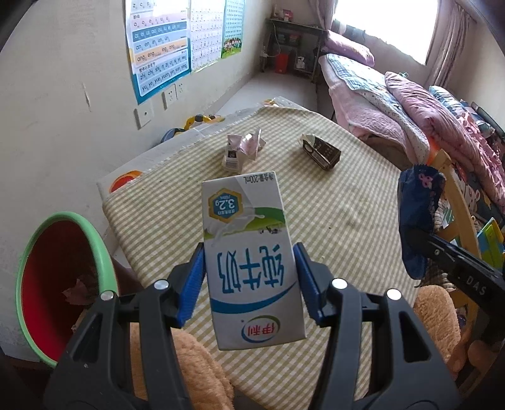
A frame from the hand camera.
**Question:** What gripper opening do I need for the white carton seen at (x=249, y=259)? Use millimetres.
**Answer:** 50 mm

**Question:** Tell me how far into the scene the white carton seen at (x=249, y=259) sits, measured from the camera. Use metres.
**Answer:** 0.105 m

